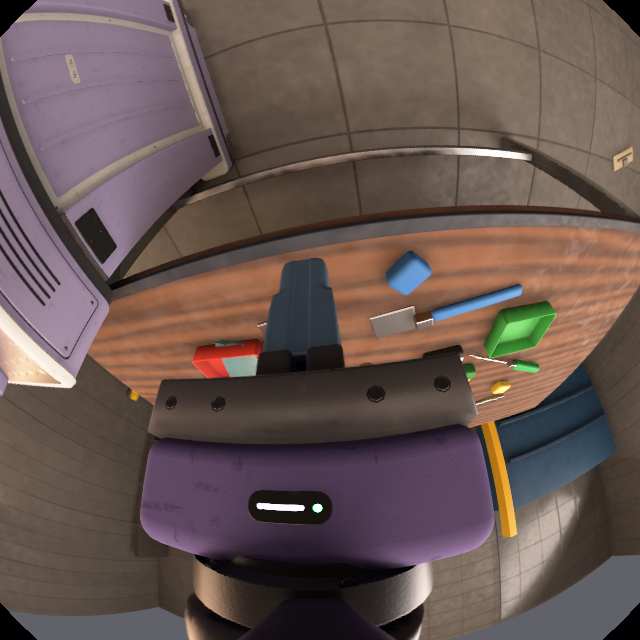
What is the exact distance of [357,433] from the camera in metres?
0.056

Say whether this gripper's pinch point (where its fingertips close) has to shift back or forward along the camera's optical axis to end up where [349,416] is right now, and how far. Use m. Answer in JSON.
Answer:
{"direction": "back", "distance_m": 0.071}

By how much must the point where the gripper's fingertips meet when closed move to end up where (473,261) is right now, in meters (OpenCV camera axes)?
(0.212, -0.063, 0.168)

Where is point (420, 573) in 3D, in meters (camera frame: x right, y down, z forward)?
(0.023, 0.057, 0.034)

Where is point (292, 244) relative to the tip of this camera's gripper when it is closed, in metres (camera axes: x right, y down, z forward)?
(-0.026, -0.068, 0.147)

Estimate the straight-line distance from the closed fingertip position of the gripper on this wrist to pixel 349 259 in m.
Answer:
0.184

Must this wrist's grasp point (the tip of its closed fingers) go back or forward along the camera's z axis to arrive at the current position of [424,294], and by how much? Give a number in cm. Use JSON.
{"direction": "forward", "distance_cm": 21.4}

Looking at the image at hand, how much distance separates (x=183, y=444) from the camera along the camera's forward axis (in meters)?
0.059

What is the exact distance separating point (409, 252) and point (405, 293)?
5.3cm

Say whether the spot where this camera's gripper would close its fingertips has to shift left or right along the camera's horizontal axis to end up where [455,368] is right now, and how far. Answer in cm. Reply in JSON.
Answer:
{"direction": "right", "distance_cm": 4.1}

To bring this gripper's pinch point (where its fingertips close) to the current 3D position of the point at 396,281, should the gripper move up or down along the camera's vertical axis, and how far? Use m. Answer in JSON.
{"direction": "up", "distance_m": 0.030}

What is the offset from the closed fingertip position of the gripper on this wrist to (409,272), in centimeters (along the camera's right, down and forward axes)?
(10.9, -3.9, 15.2)

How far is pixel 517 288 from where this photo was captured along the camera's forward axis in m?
0.319

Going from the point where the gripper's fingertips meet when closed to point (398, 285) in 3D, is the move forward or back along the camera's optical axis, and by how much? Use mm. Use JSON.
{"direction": "forward", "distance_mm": 167}

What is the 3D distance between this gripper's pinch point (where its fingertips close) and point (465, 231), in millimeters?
244

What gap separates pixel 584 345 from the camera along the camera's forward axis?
498 millimetres

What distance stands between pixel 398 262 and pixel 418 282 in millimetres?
35

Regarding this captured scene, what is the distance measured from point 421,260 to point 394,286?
0.046 meters

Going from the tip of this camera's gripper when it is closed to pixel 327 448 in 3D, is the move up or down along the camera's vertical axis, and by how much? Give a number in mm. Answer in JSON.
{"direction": "down", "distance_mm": 46}

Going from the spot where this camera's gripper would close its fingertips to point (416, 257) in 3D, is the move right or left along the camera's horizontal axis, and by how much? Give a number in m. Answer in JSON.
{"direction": "right", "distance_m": 0.116}
